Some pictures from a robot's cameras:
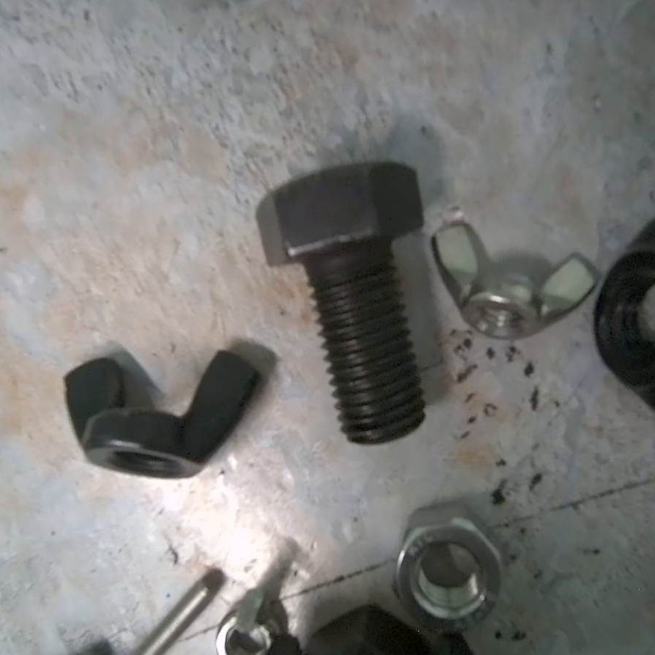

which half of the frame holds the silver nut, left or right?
right

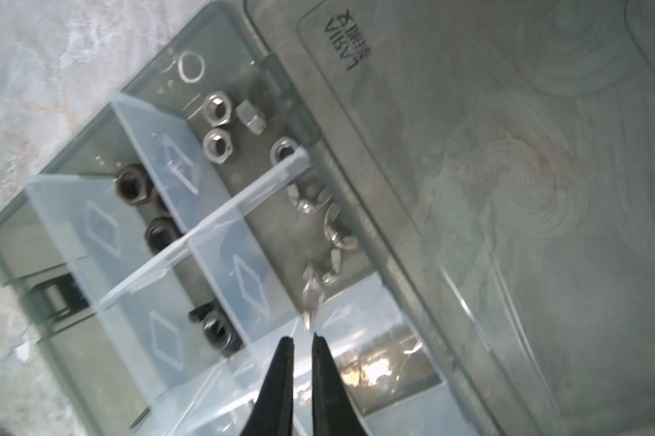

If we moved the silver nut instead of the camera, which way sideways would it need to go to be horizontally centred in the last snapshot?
right

